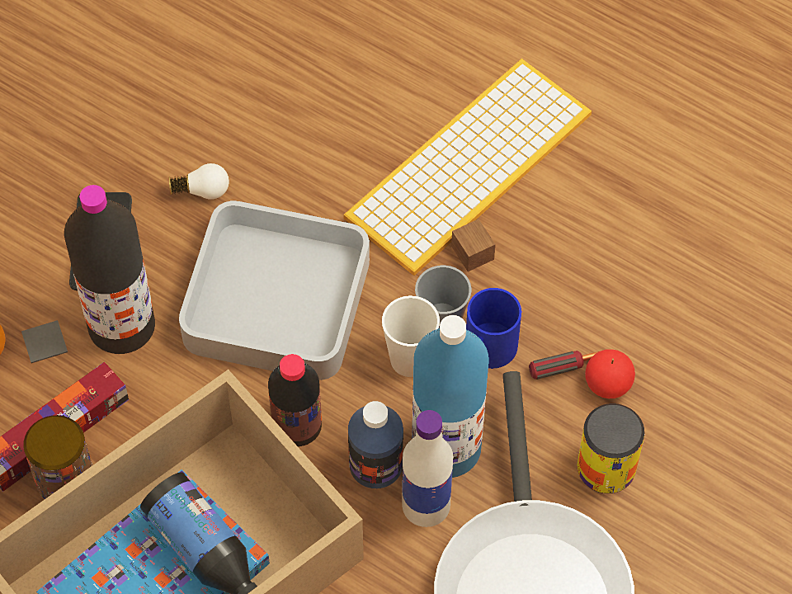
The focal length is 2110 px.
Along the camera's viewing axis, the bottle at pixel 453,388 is 2.44 meters out.
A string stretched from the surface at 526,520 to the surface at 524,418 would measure 0.13 meters.
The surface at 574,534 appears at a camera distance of 2.58 meters.
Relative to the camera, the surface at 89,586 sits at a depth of 2.53 meters.
